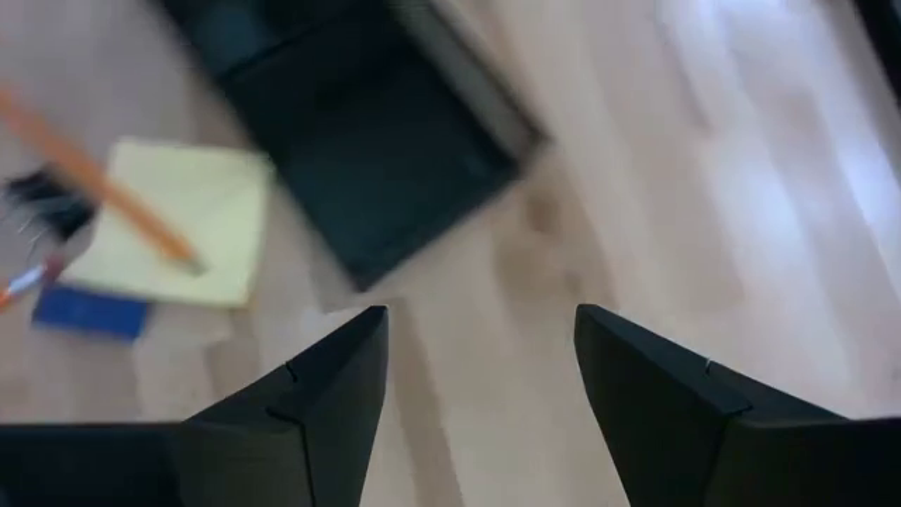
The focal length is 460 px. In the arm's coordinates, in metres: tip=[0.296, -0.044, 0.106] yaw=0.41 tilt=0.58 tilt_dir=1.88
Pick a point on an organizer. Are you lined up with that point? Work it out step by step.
Organizer: pixel (375, 141)
Where the gripper would land: (455, 340)
Gap right in the image ≈ -0.042 m
Gap up in the image ≈ 0.102 m
Image right, in the arm's axes = (cos(yaw), sin(yaw)) = (cos(0.41), sin(0.41)) = (0.917, 0.399)
Image up, in the arm's axes = (-sin(yaw), cos(yaw)) = (-0.399, 0.917)
Move = gap right × image right + gap up × image up = -0.042 × (0.917, 0.399) + 0.102 × (-0.399, 0.917) = (-0.079, 0.077) m
Goal = tip + move = (0.296, -0.044) + (-0.079, 0.077) = (0.217, 0.033) m
Distance to move = √((-0.079)² + 0.077²) = 0.110 m
Lined up (within 0.02 m)? 0.110 ≥ 0.02, so no
